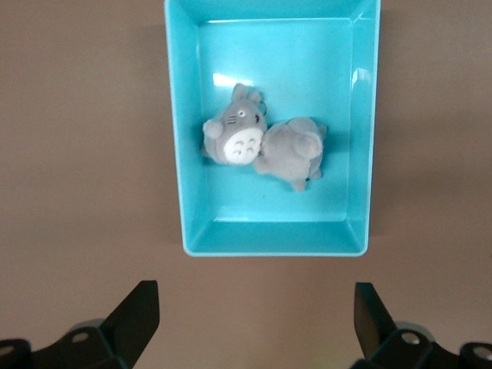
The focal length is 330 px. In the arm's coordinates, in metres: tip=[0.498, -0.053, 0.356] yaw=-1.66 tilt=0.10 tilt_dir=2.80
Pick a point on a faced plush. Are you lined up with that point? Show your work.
Faced plush: pixel (233, 133)
Spot straight below the gripper: (276, 172)
Gap right in the picture ≈ -0.052 m
Gap up in the picture ≈ 0.066 m
Picture right, in the arm's axes = (cos(yaw), sin(yaw)) = (cos(-1.66), sin(-1.66)) = (-0.089, -0.996)
Picture up, in the arm's axes = (-sin(yaw), cos(yaw)) = (0.996, -0.089)
Move = gap right · picture right + gap up · picture up = -0.052 · (-0.089, -0.996) + 0.066 · (0.996, -0.089) = (0.070, 0.046) m
New position = tip + move = (0.498, -0.053) + (0.070, 0.046) = (0.568, -0.007) m
Length of the move = √(0.070² + 0.046²) = 0.084 m
Lined up (within 0.02 m)? 0.084 ≥ 0.02, so no
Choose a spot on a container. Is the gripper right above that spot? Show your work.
Container: pixel (181, 154)
Spot straight below the gripper: (276, 172)
Gap right in the picture ≈ -0.117 m
Gap up in the picture ≈ 0.042 m
Picture right, in the arm's axes = (cos(yaw), sin(yaw)) = (cos(-1.66), sin(-1.66)) = (-0.089, -0.996)
Picture up, in the arm's axes = (-sin(yaw), cos(yaw)) = (0.996, -0.089)
Move = gap right · picture right + gap up · picture up = -0.117 · (-0.089, -0.996) + 0.042 · (0.996, -0.089) = (0.052, 0.113) m
New position = tip + move = (0.498, -0.053) + (0.052, 0.113) = (0.550, 0.060) m
Length of the move = √(0.052² + 0.113²) = 0.124 m
Lined up (within 0.02 m)? 0.124 ≥ 0.02, so no
